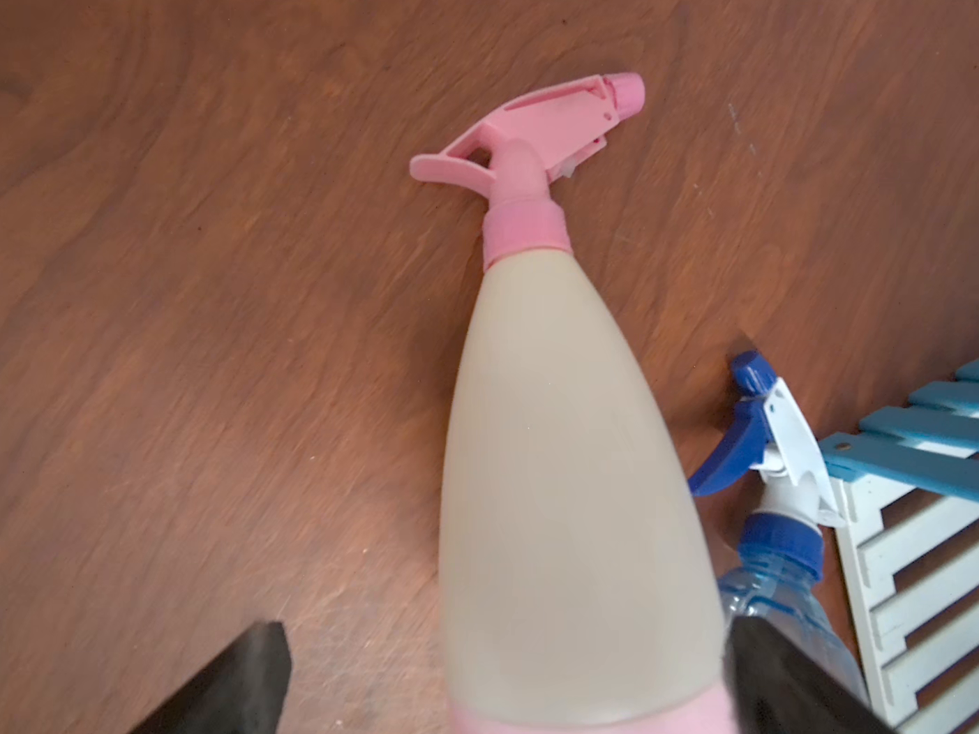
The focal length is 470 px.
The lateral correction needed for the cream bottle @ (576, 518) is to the right.
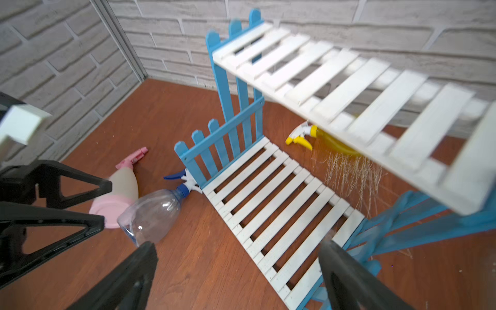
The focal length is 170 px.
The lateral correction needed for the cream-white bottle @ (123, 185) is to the left.
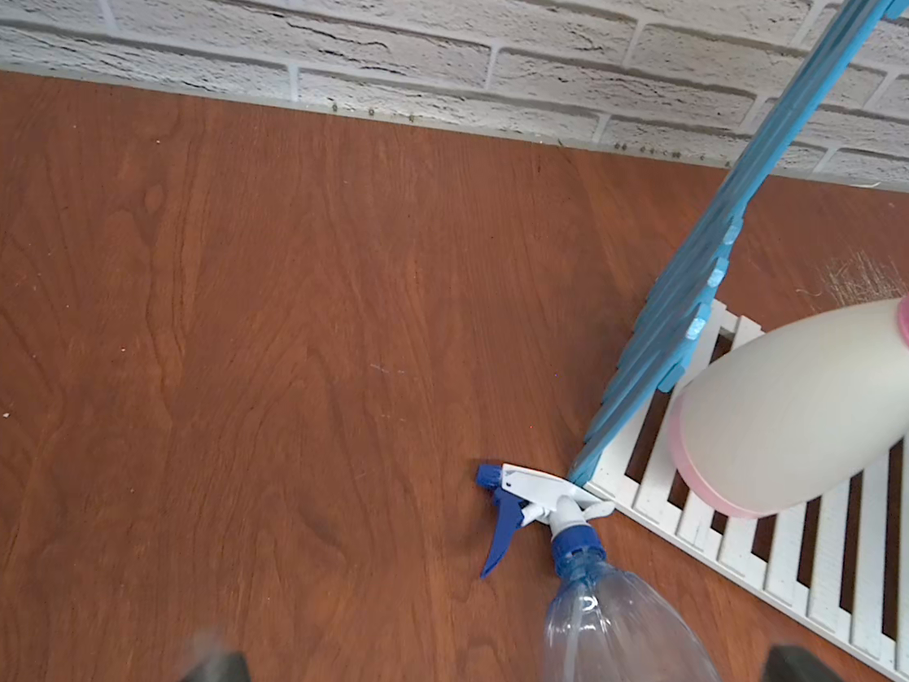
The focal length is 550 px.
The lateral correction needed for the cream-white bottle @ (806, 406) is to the right.
